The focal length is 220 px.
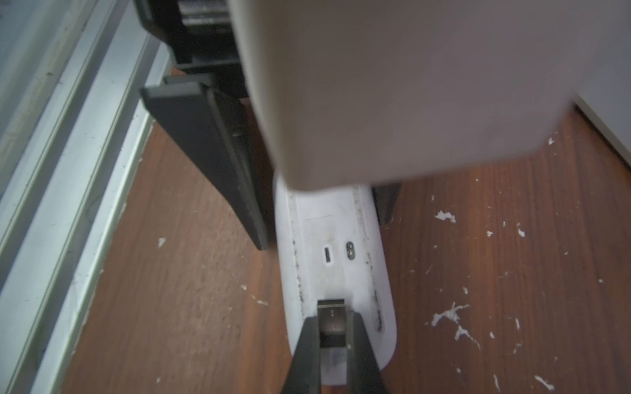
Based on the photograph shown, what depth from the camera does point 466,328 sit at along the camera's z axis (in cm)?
12.9

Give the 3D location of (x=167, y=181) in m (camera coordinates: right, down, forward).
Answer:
(-0.094, -0.009, 0.133)

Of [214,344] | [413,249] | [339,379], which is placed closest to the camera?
[339,379]

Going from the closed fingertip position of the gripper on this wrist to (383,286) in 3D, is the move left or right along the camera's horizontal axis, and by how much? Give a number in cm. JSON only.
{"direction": "right", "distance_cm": 2.7}

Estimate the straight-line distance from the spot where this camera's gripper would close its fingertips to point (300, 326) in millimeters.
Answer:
11

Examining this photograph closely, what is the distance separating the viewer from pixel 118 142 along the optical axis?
0.453ft

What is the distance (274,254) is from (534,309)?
162 millimetres

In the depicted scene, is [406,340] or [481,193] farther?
[481,193]

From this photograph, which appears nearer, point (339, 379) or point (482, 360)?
point (339, 379)

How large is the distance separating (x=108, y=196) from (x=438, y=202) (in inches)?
7.98

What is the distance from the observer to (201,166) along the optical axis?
0.283 ft

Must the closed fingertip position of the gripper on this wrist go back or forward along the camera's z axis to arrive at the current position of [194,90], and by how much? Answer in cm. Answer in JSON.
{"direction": "back", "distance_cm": 2.4}

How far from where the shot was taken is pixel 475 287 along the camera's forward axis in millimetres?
135

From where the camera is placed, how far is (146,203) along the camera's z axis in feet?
0.424

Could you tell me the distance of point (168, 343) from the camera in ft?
0.374

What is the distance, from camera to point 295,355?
0.068 metres

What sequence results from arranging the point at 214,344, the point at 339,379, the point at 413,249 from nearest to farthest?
the point at 339,379
the point at 214,344
the point at 413,249

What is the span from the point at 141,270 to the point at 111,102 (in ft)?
0.347

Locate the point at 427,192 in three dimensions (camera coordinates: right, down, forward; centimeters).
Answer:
(6.8, -0.3, 14.6)

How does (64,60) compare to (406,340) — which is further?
(64,60)

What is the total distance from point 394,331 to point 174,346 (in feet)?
0.364

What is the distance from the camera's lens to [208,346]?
115 mm

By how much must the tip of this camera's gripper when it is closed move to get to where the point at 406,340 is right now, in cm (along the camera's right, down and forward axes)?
(4.6, 2.4, 2.9)

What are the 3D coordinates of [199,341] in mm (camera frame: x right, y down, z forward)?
(-65, 70, 115)

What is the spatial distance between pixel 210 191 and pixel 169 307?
0.204 ft

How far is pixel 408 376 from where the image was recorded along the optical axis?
12.1cm
